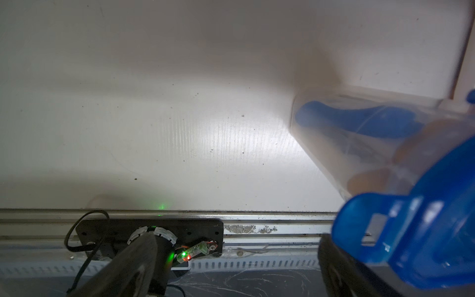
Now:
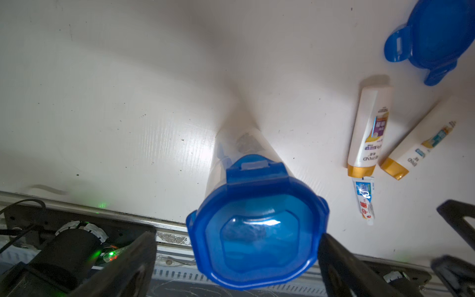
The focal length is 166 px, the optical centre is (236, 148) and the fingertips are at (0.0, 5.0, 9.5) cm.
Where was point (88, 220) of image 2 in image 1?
[155, 224]
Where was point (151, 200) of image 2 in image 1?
[214, 192]
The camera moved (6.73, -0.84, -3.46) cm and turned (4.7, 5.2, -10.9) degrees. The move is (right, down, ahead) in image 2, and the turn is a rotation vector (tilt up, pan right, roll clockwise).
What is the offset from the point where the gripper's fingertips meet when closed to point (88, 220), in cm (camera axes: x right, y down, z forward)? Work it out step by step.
In image 1: (155, 224)
Lens distortion: small
Without the rotation = (155, 224) rotated by (-4.7, -5.2, 10.9) degrees = (116, 226)
Parallax in x = 116 - 88 = 28 px
Pixels from centre = 116 - 236 = -120 px
Depth = (focal length * move right - pixels from centre * move ahead) / parallax = (166 * 6.73 - (-120) * (-3.46)) / 28 = (1117.18 - 415.2) / 28 = 701.98 / 28 = 25.1 cm
Right of the camera ≈ -22.4 cm
Down from the camera ≈ 10.3 cm
Offset = (right, down, depth) - fingertips = (-22.4, 10.3, 25.1) - (0.0, 5.0, 9.5) = (-22.4, 5.3, 15.6) cm
Between the fingers? no
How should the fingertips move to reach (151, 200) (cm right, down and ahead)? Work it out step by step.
In image 1: (214, 192)
Lens distortion: small
Without the rotation = (214, 192) rotated by (-4.7, -5.2, 10.9) degrees = (188, 201)
Parallax in x = 188 - 151 = 37 px
Pixels from centre = 188 - 236 = -48 px
Depth = (focal length * move right - pixels from centre * move ahead) / parallax = (166 * 6.73 - (-48) * (-3.46)) / 37 = (1117.18 - 166.08) / 37 = 951.1 / 37 = 25.7 cm
Right of the camera ≈ -13.2 cm
Down from the camera ≈ 7.7 cm
Offset = (right, down, depth) - fingertips = (-13.2, 7.7, 25.7) - (0.0, 5.0, 9.5) = (-13.2, 2.7, 16.2) cm
Between the fingers? no
